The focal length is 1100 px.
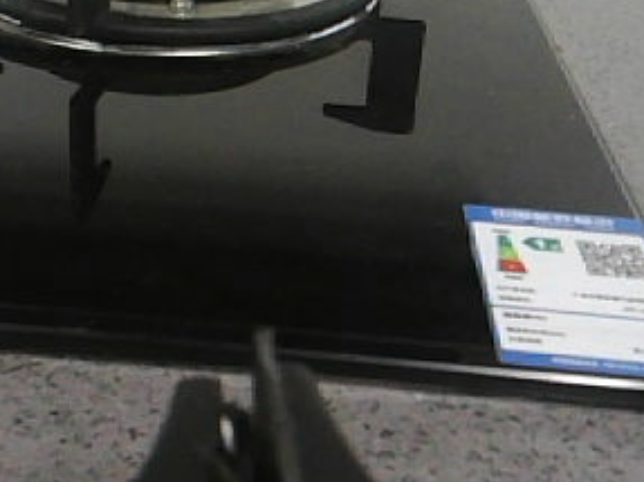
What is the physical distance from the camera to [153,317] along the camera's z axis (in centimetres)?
24.0

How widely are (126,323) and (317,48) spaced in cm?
17.2

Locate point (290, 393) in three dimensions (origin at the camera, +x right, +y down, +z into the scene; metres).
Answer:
(-0.003, 0.014, 0.107)

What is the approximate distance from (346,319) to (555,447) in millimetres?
50

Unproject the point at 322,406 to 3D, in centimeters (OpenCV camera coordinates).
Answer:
(0.0, 1.5, 10.5)

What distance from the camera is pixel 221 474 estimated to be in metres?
0.091

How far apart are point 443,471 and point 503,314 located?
0.048 meters

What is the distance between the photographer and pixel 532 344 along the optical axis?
24.5cm

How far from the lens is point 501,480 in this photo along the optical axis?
21.8 centimetres

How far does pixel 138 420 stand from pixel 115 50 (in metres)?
0.172

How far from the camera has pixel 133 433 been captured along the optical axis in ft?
0.708

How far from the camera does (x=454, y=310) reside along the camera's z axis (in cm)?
25.3

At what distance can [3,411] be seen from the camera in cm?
21.7

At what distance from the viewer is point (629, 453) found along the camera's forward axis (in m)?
0.229

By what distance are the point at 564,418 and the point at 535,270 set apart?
0.046 metres

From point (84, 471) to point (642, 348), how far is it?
0.401 feet

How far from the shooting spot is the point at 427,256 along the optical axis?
0.890ft

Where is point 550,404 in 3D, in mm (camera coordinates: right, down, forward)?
(47, 34, 238)
